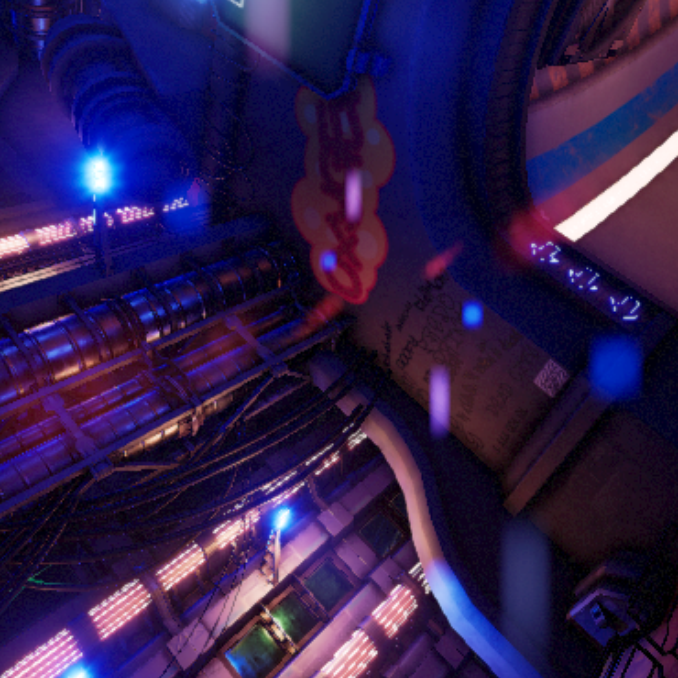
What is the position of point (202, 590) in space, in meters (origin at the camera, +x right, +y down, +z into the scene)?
(-3.50, 6.54, 16.58)

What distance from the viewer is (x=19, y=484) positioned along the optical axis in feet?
43.2

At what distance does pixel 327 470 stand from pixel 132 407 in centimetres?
688

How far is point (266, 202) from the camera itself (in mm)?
19562

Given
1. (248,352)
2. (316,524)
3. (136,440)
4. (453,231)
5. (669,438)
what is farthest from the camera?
(316,524)

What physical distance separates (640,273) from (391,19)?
38.3ft

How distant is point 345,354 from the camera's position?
18.9 metres

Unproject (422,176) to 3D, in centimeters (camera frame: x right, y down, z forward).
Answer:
(226, -435, 1511)

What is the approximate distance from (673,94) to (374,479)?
837 inches

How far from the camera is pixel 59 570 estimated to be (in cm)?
1664

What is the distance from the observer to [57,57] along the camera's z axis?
62.5ft

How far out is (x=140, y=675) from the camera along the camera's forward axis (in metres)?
14.8

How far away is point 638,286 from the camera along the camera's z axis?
16.8m

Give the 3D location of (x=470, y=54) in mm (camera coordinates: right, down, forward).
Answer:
(3576, -7750, 14978)

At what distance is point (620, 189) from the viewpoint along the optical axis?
2228cm

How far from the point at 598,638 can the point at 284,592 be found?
823 cm

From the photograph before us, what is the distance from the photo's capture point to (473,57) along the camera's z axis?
589 inches

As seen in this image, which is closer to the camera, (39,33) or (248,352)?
(248,352)

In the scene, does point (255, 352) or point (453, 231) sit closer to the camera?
point (453, 231)

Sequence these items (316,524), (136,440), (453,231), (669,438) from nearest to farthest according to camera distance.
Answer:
(669,438) < (136,440) < (453,231) < (316,524)

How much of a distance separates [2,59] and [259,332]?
3108 centimetres

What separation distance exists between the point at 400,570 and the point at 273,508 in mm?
4103
